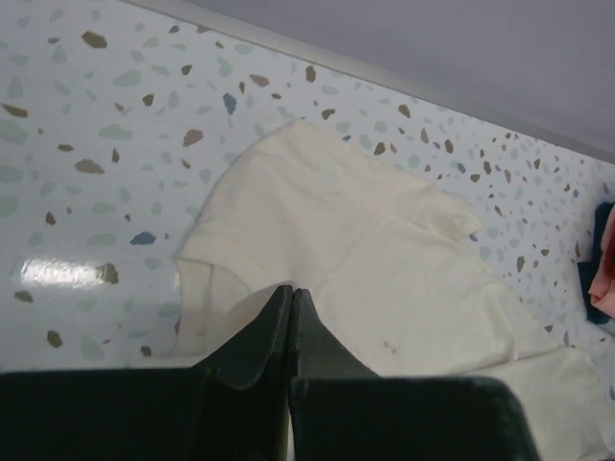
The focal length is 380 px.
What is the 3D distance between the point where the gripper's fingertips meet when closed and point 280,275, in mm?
213

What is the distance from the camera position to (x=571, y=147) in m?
0.62

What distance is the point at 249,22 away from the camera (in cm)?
39.8

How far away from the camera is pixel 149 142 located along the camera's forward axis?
12.91 inches

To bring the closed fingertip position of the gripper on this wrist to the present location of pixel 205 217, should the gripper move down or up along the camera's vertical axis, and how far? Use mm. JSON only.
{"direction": "up", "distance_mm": 39}

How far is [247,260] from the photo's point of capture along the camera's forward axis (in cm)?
34.8

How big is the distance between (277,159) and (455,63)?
269 millimetres

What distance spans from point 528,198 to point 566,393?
0.897 feet

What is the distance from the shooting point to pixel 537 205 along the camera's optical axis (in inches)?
21.42

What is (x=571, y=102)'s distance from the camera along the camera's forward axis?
0.54 meters

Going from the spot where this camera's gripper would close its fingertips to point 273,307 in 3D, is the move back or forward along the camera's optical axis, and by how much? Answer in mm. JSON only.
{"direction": "back", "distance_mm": 31}

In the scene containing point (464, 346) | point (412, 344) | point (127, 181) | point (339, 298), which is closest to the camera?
point (127, 181)

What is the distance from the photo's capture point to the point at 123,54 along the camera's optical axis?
1.084ft

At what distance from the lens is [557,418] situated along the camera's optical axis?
492mm

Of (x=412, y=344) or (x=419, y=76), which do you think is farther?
(x=419, y=76)

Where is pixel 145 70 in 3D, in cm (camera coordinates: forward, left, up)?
(33.6, 15.2, 14.8)

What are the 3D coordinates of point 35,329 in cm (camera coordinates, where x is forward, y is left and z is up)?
(27.2, 20.5, -7.1)

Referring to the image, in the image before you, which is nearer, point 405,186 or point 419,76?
point 405,186

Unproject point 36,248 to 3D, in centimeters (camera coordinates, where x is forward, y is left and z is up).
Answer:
(28.1, 21.0, -1.1)

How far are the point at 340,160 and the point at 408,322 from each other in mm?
193

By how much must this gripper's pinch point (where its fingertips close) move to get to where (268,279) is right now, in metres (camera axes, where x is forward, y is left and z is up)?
(0.206, 0.034, -0.018)

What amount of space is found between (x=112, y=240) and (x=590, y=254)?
2.166 ft

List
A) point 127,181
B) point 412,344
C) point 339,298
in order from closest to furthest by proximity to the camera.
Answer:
point 127,181
point 339,298
point 412,344

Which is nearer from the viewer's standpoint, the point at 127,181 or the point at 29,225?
the point at 29,225

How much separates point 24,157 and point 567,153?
709mm

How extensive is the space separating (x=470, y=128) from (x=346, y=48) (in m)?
0.20

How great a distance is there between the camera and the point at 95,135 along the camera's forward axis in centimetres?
31.0
